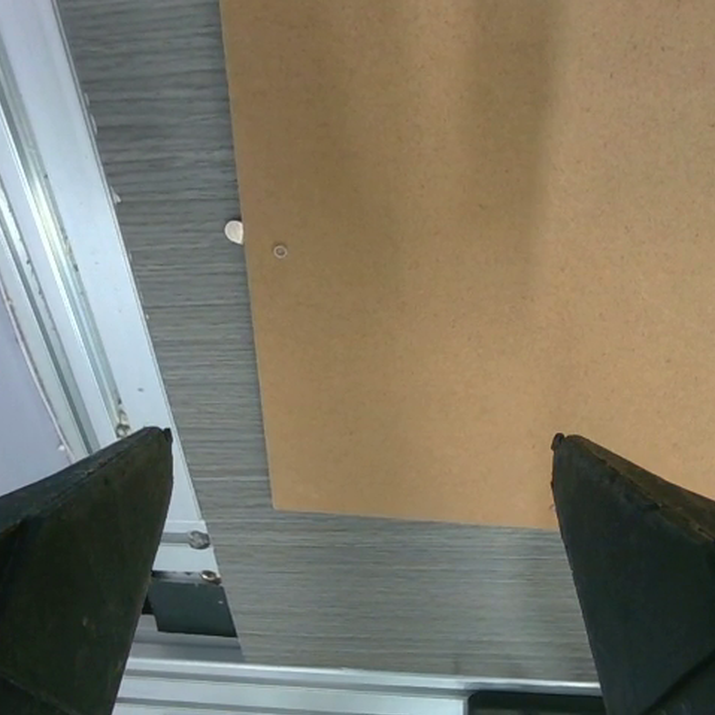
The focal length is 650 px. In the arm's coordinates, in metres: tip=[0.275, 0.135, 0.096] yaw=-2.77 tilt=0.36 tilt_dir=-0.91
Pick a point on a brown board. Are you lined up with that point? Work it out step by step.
Brown board: pixel (624, 217)
Where the gripper would land: (390, 295)
Offset right in the picture ~ 0.071 m
Offset up in the picture ~ 0.029 m
Picture right, in the arm's axes = (cos(yaw), sin(yaw)) = (cos(-2.77), sin(-2.77)) = (-0.932, -0.363)
Picture up, in the arm's axes = (-sin(yaw), cos(yaw)) = (0.363, -0.932)
Move = offset right * picture right + offset up * picture up = 0.071 * (-0.932, -0.363) + 0.029 * (0.363, -0.932) = (-0.056, -0.053) m
New position = tip + move = (0.275, 0.135) + (-0.056, -0.053) = (0.219, 0.082) m
Distance to move = sqrt((-0.056)**2 + (-0.053)**2) = 0.077 m
Lined up (within 0.02 m)? 0.077 >= 0.02, so no
